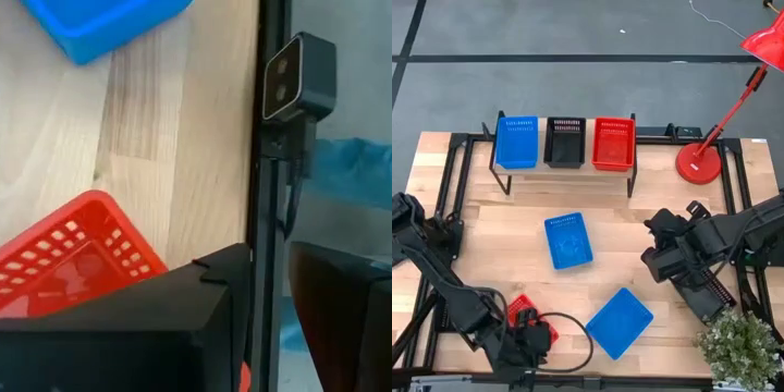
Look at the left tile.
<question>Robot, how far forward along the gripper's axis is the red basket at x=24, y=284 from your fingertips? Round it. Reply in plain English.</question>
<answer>The remaining forward travel before the fingers are even with the red basket at x=24, y=284 is 5 cm.</answer>
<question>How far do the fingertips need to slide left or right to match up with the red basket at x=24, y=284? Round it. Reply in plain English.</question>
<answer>The left/right displacement of the red basket at x=24, y=284 relative to the tool tip is 11 cm left.</answer>
